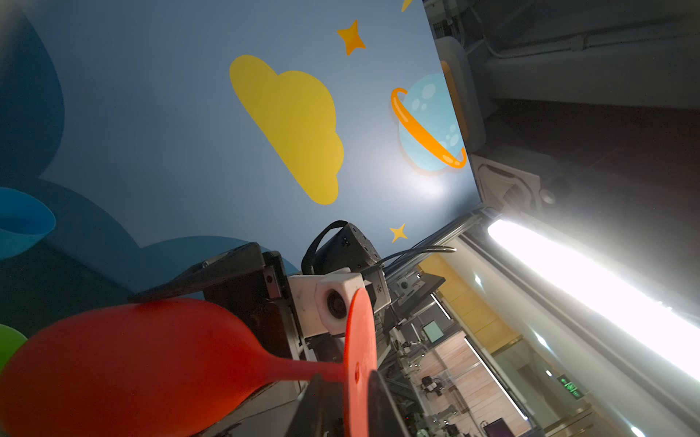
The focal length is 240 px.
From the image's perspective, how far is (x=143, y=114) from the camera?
19.52 inches

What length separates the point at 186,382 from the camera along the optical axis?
0.398ft

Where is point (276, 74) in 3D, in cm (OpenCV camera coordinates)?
(-14.3, -32.9, 51.4)

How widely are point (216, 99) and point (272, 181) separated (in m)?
0.193

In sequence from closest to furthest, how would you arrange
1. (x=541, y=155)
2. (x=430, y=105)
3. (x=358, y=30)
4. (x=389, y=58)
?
(x=358, y=30)
(x=389, y=58)
(x=430, y=105)
(x=541, y=155)

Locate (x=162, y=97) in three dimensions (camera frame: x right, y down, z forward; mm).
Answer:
(-362, -271, 490)

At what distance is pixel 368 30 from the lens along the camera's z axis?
0.515 meters

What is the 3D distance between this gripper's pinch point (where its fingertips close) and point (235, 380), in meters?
0.065

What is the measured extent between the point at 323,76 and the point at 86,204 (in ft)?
1.922

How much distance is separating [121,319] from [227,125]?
51.1 centimetres

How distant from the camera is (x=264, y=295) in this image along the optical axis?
20.2 cm

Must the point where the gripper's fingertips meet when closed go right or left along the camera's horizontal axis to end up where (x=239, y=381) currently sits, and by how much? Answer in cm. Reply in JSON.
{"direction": "left", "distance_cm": 5.3}

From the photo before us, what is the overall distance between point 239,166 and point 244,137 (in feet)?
0.210

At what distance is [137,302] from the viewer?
143 mm

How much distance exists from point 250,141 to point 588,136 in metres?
2.898

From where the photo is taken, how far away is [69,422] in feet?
0.368

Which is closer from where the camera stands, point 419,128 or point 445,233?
point 419,128

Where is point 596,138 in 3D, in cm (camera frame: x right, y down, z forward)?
(213.1, -83.3, 208.6)

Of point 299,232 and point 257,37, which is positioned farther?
point 299,232

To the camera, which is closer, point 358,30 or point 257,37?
point 257,37

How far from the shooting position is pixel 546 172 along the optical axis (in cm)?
208.7

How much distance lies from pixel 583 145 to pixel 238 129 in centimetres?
285.1

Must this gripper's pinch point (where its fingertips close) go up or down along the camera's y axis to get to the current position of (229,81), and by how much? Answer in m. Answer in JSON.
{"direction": "up", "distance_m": 0.360}

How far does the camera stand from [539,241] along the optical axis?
0.602 meters

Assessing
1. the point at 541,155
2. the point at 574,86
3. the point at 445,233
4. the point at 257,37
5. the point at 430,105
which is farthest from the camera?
the point at 541,155

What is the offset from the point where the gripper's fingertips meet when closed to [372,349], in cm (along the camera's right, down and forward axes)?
(1.4, -0.4, 2.2)

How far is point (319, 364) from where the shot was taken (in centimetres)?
11.5
